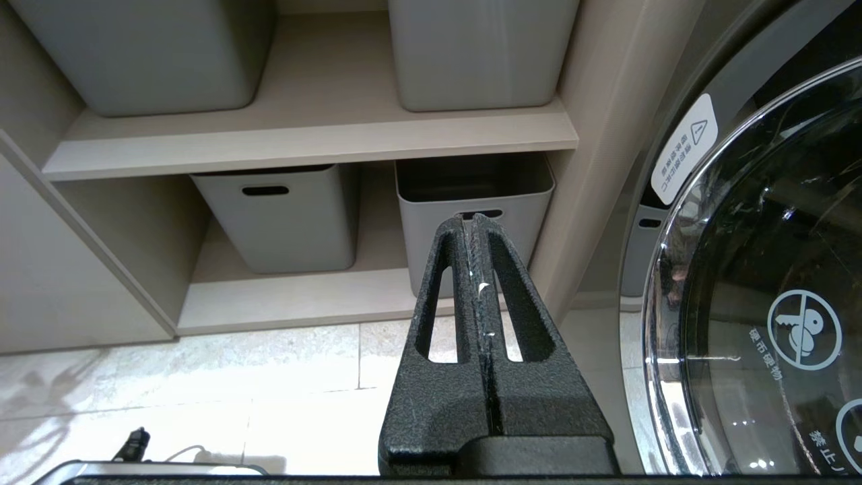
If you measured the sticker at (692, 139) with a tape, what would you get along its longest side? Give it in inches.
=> Roughly 3.2 in at its longest.
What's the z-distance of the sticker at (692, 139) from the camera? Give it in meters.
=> The sticker at (692, 139) sits about 0.340 m away.
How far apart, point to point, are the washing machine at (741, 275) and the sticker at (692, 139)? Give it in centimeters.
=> It's about 12.9 cm.
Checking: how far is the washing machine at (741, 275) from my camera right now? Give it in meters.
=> The washing machine at (741, 275) sits about 0.371 m away.
